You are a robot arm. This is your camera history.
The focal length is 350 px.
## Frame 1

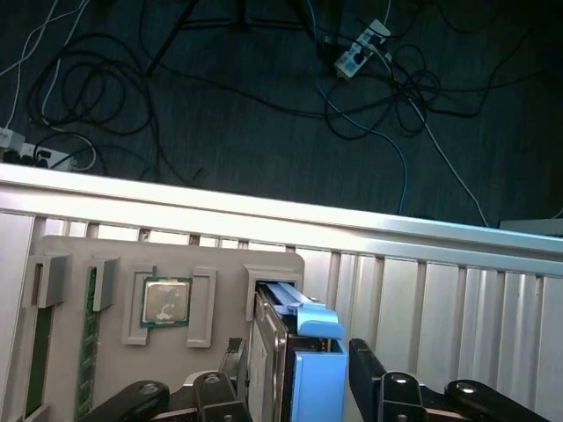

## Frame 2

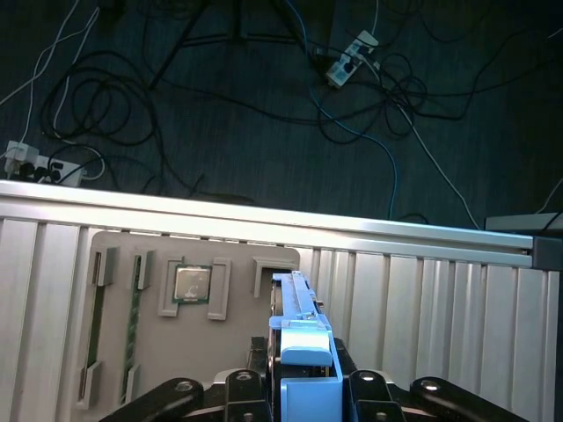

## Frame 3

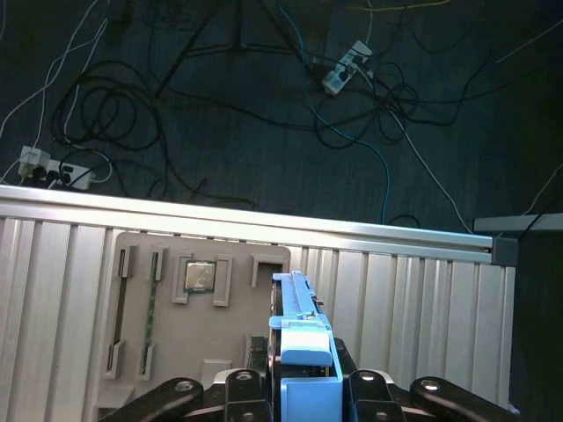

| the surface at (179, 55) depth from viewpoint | 1263 millimetres |
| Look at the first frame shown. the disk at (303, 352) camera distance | 133 millimetres |
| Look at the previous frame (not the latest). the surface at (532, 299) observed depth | 402 millimetres |
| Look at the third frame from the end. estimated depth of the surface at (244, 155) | 1129 millimetres |
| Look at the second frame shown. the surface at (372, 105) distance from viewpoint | 1273 millimetres |
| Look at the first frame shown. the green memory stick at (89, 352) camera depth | 250 millimetres |
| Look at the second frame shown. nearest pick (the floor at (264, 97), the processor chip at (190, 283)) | the processor chip |
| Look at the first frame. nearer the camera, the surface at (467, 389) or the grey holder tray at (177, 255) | the surface at (467, 389) |
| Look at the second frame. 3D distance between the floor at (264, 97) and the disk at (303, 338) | 1200 millimetres |
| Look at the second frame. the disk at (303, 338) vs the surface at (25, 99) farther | the surface at (25, 99) |
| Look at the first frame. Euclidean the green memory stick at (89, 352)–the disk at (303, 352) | 194 millimetres |
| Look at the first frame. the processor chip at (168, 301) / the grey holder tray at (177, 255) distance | 36 millimetres |
